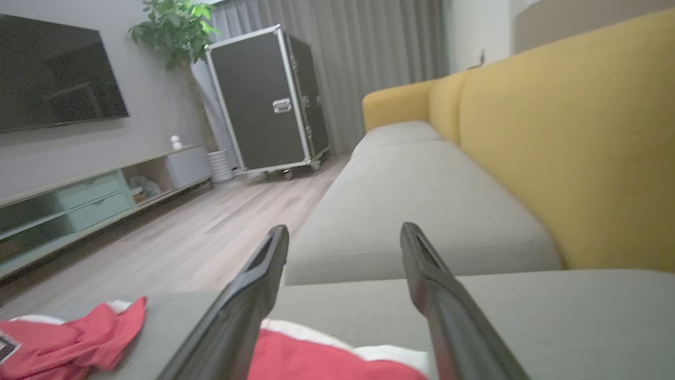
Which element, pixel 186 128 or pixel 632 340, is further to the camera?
pixel 186 128

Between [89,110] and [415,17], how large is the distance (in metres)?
3.241

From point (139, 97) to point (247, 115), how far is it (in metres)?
1.094

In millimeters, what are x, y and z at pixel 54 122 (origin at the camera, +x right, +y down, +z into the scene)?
(-1990, -478, 1933)

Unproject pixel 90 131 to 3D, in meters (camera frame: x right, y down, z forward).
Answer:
(-1.994, -0.477, 2.243)

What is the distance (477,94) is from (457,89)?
40.6 cm

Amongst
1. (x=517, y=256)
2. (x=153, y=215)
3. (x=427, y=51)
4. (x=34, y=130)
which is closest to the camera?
(x=517, y=256)

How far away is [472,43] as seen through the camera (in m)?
2.142

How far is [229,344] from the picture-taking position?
6.1cm

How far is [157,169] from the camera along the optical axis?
2.547 metres

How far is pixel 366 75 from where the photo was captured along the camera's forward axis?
3.434 meters

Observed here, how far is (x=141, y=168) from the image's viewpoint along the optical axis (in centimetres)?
257.3

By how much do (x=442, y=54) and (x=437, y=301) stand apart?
12.162 feet

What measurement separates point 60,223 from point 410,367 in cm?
241.4

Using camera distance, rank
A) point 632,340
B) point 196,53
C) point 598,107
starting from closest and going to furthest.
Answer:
point 632,340
point 598,107
point 196,53

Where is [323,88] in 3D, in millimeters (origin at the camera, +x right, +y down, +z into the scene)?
(-167, -1265, 3567)

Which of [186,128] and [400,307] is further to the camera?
[186,128]

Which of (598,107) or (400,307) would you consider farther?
(598,107)

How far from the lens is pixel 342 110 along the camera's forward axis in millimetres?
3611

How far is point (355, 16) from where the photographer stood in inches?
129.19

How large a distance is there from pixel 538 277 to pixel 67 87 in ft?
9.665

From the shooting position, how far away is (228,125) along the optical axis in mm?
2726

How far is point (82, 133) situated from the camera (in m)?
2.178
